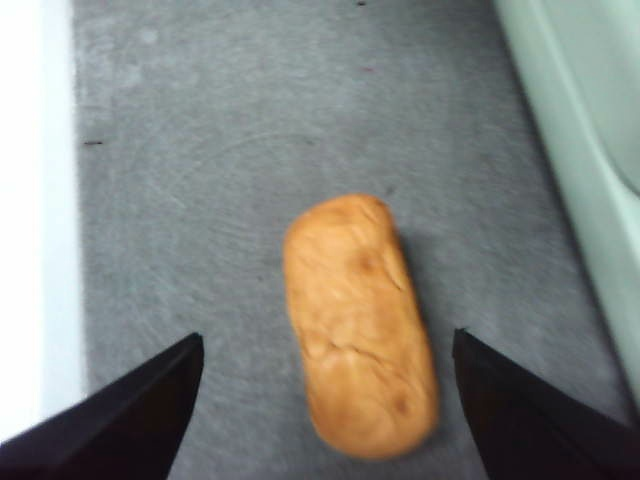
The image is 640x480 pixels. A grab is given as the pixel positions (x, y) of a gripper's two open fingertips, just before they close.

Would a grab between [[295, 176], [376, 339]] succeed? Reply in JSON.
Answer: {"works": false, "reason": "finger_hits_object"}

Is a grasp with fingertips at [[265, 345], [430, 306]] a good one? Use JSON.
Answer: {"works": true}

